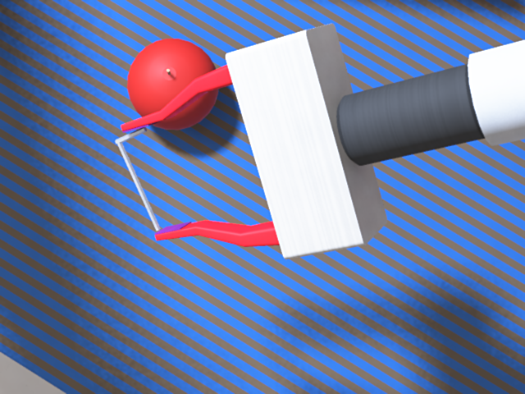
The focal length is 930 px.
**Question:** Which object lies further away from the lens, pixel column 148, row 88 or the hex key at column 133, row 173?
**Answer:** pixel column 148, row 88

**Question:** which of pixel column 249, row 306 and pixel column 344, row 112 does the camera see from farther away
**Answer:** pixel column 249, row 306

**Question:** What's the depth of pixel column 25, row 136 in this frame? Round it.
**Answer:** roughly 0.81m

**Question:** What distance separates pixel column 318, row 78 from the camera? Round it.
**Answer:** roughly 0.49m

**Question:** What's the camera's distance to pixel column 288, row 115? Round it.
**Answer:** roughly 0.50m

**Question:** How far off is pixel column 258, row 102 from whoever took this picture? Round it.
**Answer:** roughly 0.51m

